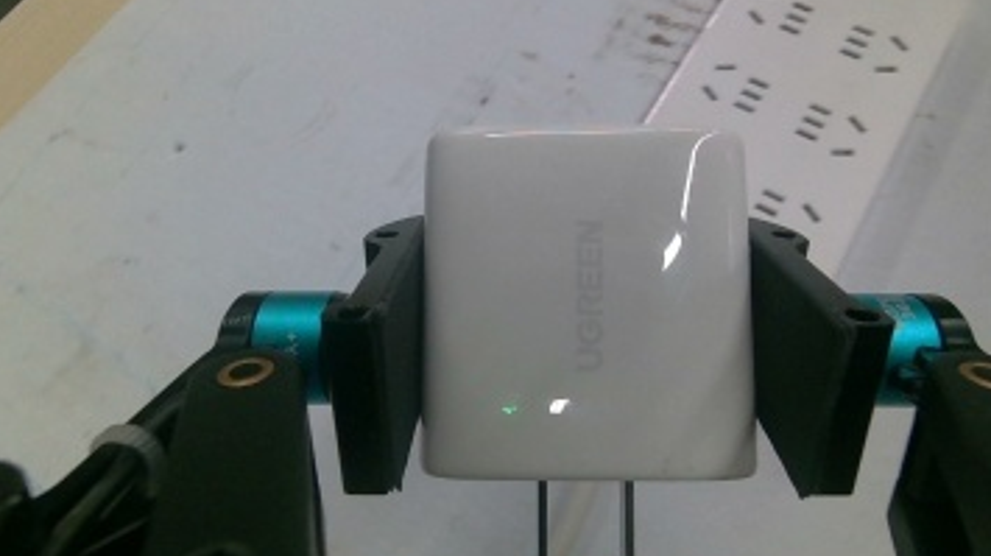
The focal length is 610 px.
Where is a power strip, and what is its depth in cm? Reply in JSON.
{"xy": [810, 62], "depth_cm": 23.6}
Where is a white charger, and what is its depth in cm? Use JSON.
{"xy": [593, 381], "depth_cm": 9.0}
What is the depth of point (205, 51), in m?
0.31
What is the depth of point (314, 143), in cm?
28.2
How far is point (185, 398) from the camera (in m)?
0.07
